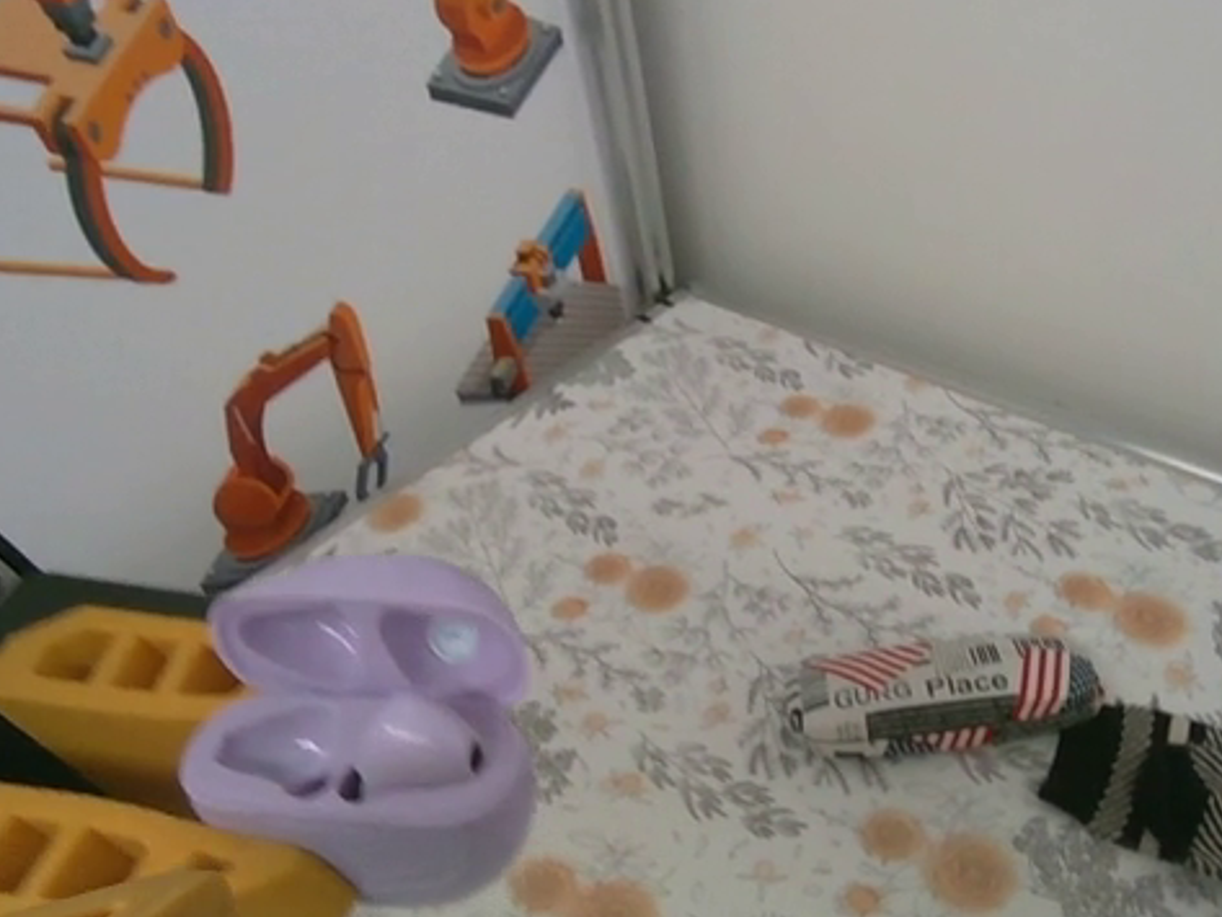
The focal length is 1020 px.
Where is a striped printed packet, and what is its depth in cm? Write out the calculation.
Pixel: (952, 696)
Endpoints: (786, 710), (1100, 680)
Size in the image = √((1100 - 786)² + (710 - 680)²) = 315 px
Physical size ≈ 16.3 cm
Depth = focal length · physical size / size in the image = 1020 · 16.3 / 315 = 52.8 cm
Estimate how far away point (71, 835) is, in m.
0.14
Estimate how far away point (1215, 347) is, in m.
0.66
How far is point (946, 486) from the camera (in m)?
0.68
